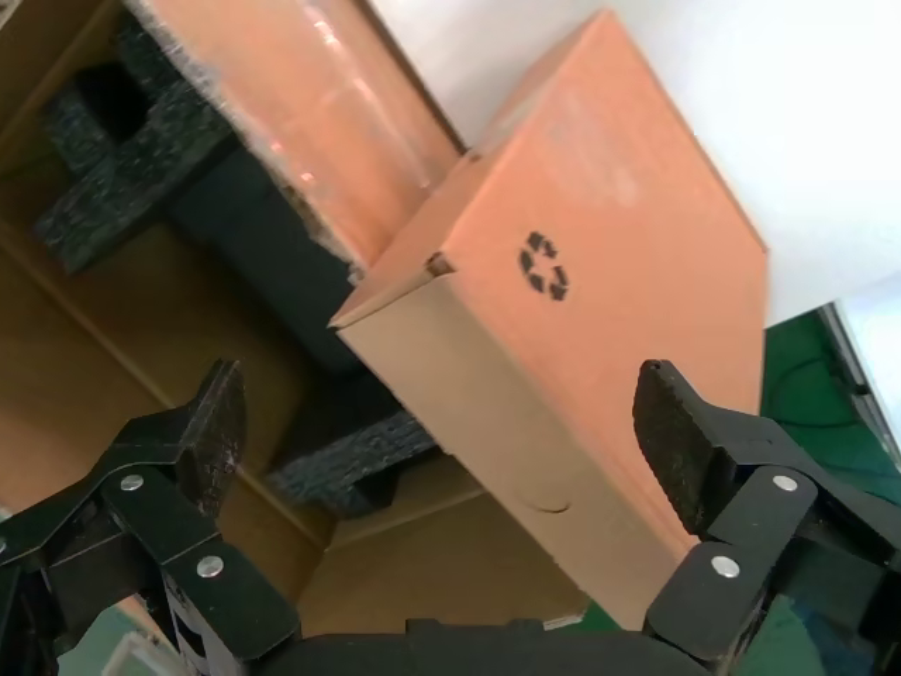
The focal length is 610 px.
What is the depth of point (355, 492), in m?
0.514
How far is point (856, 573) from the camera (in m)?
0.095
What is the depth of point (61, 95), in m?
0.352
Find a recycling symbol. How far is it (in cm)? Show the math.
Position in the image: (542, 266)
Opposite edges: (529, 235), (554, 300)
Span in the image = √((554 − 529)² + (300 − 235)²) = 70 px
True span ≈ 2.2 cm
Depth = focal length × true span / span in the image = 610 × 2.2 / 70 = 19.2 cm
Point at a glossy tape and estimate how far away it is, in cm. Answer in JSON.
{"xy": [316, 99], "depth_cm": 23.8}
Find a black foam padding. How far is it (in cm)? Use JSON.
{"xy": [145, 157], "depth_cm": 36.4}
